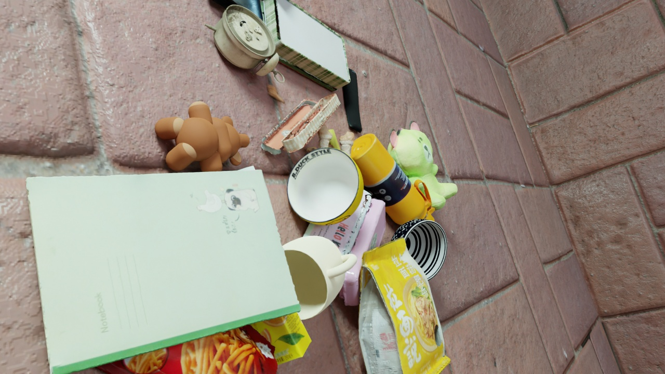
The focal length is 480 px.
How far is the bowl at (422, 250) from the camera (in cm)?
91.5
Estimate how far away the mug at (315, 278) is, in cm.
63.3
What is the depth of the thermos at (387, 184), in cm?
93.0
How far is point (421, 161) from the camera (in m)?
0.983
